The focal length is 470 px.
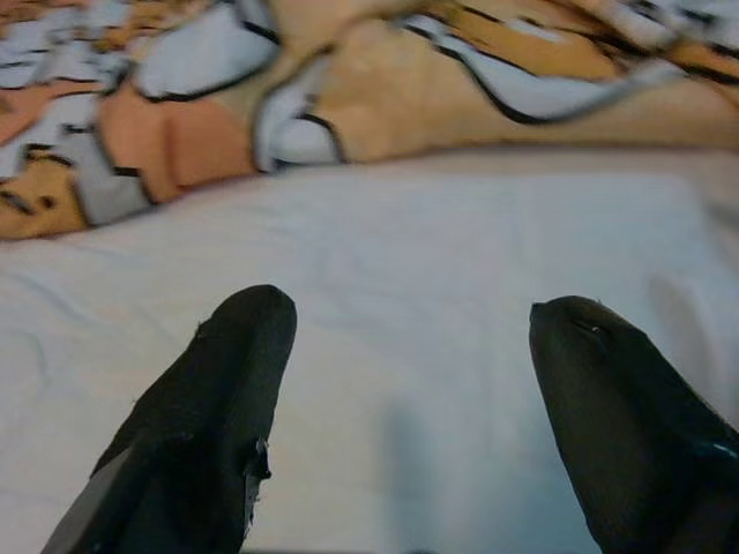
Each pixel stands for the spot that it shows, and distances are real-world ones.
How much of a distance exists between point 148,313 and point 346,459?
15.6 centimetres

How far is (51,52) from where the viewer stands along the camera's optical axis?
1.674 ft

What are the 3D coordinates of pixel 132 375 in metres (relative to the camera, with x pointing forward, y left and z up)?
(0.262, 0.135, -0.055)

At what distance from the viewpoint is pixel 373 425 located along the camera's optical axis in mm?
230

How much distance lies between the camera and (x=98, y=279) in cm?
31.1

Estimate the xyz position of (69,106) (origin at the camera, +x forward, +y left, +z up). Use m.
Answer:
(0.411, 0.268, 0.151)

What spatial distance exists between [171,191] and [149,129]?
0.144ft

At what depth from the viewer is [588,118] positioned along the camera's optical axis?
30.2 cm

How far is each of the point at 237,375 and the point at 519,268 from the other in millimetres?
231

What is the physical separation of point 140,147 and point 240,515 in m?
0.318

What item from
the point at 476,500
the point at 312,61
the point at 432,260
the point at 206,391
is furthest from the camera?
the point at 312,61

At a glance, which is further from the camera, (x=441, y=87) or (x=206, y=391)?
(x=441, y=87)

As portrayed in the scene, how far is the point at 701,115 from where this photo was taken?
29.1 centimetres

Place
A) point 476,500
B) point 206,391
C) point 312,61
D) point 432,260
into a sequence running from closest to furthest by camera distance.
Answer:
point 206,391 < point 476,500 < point 432,260 < point 312,61

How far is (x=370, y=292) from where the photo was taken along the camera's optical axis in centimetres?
27.5

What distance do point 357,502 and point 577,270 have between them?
0.569 feet

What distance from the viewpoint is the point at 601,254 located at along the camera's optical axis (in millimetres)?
275

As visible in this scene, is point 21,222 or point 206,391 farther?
point 21,222

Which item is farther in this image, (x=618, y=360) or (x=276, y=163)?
(x=276, y=163)

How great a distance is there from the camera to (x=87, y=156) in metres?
0.341

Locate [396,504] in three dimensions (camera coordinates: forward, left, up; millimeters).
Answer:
(210, -10, -102)

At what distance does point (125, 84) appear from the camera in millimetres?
348

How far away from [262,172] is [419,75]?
0.131 m
